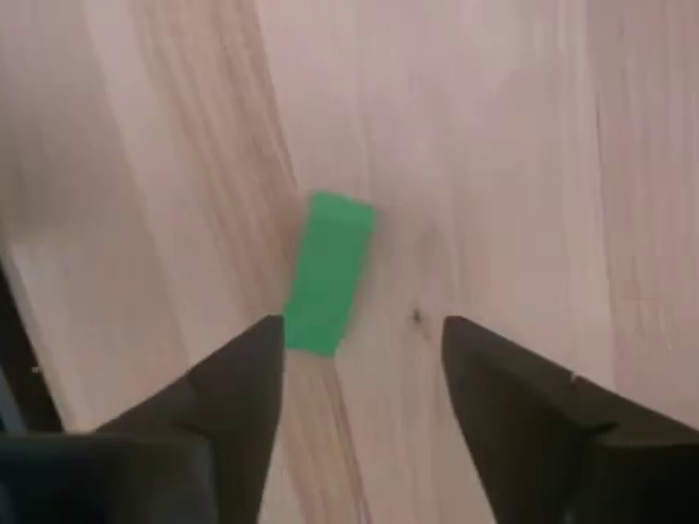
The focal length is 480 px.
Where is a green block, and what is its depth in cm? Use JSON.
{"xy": [340, 223], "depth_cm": 14.3}
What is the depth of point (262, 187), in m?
0.14
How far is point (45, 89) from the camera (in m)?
0.14
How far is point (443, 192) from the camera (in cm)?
14.5
